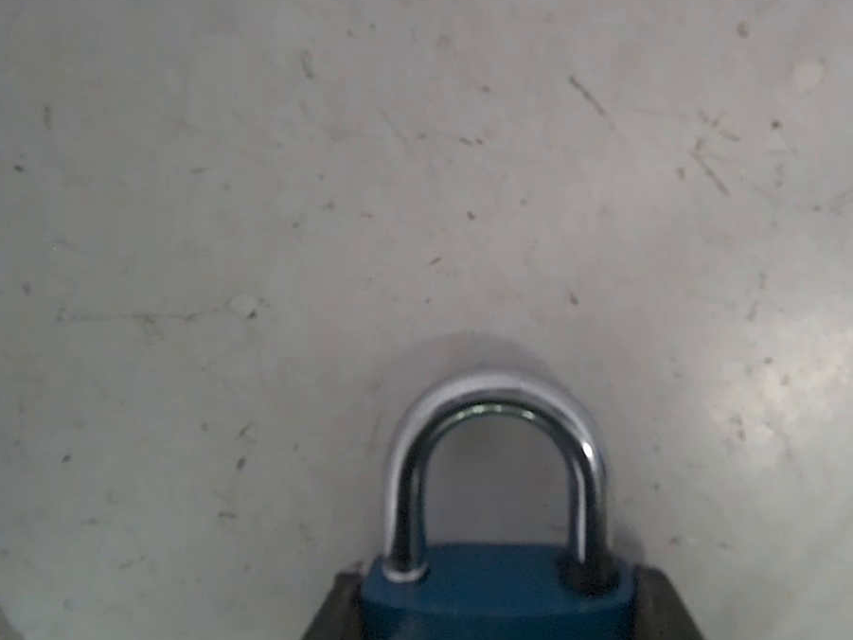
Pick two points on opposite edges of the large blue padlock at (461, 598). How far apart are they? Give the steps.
Actual size ≈ 3.6 cm
Endpoints: (361, 598), (633, 598)
Size in the image = 633 − 361 = 272 px
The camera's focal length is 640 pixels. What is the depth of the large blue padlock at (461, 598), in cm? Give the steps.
Depth = focal length × actual size / size in the image = 640 × 3.6 / 272 = 8.5 cm
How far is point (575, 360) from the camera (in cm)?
9.2
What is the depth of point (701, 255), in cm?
8.9
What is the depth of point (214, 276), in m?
0.094
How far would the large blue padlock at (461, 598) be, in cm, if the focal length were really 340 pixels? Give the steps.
Depth = focal length × actual size / size in the image = 340 × 3.6 / 272 = 4.5 cm
